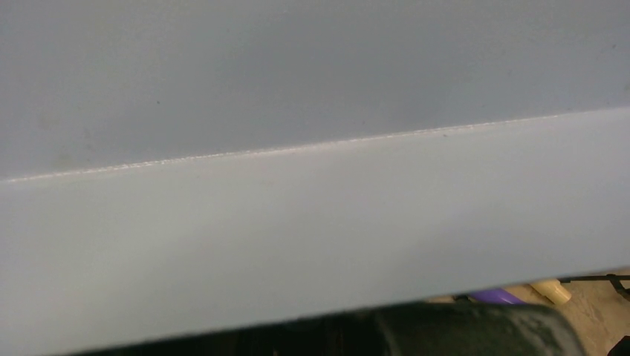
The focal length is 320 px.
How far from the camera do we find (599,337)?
434 mm

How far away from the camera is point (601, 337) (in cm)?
43.4

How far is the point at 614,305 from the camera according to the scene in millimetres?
458
